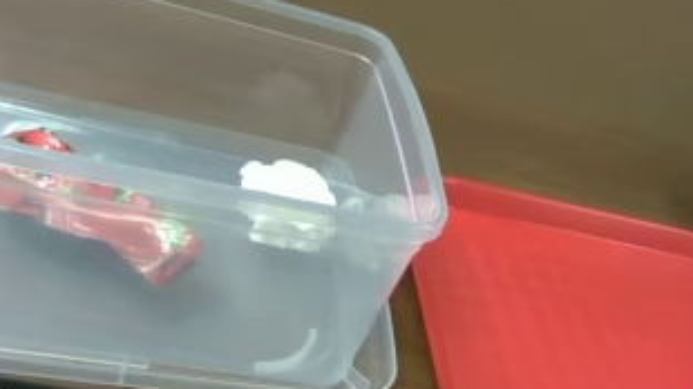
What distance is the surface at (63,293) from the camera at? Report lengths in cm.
approximately 26.3 centimeters
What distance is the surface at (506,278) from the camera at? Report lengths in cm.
approximately 42.6 centimeters
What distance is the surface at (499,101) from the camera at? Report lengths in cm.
approximately 64.8 centimeters
